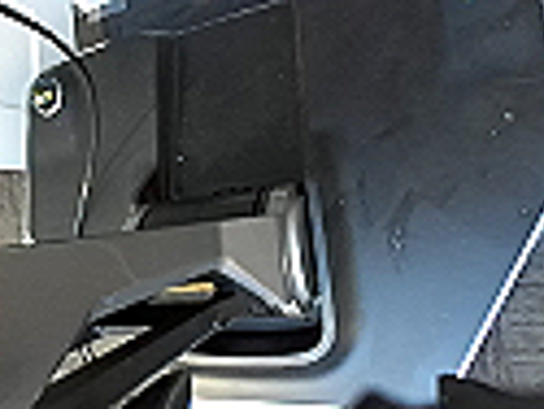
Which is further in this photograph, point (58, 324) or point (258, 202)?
point (258, 202)

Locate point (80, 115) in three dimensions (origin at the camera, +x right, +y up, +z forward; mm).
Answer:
(-269, 125, 520)

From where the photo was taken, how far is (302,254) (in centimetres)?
33.9

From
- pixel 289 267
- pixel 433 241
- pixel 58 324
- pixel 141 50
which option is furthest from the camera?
pixel 141 50

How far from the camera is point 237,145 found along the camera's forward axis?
18.69 inches

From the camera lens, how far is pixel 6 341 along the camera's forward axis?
109 millimetres

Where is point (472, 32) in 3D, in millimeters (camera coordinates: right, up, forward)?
(196, 169, 384)

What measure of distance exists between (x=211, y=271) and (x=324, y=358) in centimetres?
20.1

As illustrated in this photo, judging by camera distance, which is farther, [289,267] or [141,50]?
[141,50]

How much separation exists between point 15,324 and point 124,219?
38.3cm

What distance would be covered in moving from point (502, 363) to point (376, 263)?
1.317 ft

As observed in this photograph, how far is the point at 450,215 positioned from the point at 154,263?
299 mm

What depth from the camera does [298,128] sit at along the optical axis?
1.489 ft

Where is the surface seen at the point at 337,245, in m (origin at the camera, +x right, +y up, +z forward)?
(0.067, -0.043, 0.398)

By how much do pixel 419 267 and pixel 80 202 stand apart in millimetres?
428

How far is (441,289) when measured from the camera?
1.203ft

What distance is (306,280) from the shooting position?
341mm

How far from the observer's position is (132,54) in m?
0.507

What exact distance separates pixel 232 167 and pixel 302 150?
8.9cm

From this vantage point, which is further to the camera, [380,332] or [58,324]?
[380,332]

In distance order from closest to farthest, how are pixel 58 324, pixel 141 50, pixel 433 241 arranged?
pixel 58 324
pixel 433 241
pixel 141 50

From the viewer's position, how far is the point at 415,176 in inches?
15.15

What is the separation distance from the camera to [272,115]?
1.537 ft
